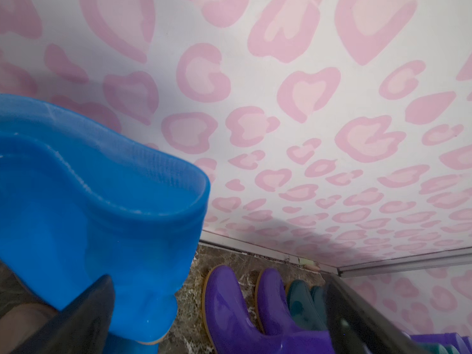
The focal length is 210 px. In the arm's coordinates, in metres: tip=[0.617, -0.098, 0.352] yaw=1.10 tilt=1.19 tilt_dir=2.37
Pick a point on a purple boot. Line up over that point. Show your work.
Purple boot: at (235, 337)
Spot straight below the gripper: (126, 304)
Offset right in the picture ≈ 0.241 m
Offset up in the picture ≈ -0.029 m
Picture right, in the arm's axes = (cos(yaw), sin(yaw)) = (cos(1.10), sin(1.10)) = (0.454, 0.891)
Picture up, in the arm's axes = (-sin(yaw), cos(yaw)) = (-0.891, 0.454)
Move = offset right × picture right + offset up × picture up = 0.241 × (0.454, 0.891) + (-0.029) × (-0.891, 0.454) = (0.135, 0.202) m
Target = tip + move = (0.617, -0.098) + (0.135, 0.202) = (0.752, 0.104) m
Length of the move = √(0.135² + 0.202²) = 0.243 m
Already lined up (within 0.02 m)? 0.243 ≥ 0.02, so no
